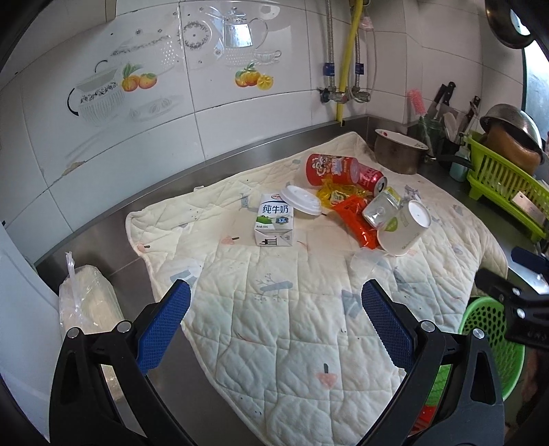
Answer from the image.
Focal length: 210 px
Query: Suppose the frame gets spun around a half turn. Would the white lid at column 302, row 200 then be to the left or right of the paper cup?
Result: right
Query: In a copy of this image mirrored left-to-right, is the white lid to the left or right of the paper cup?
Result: right
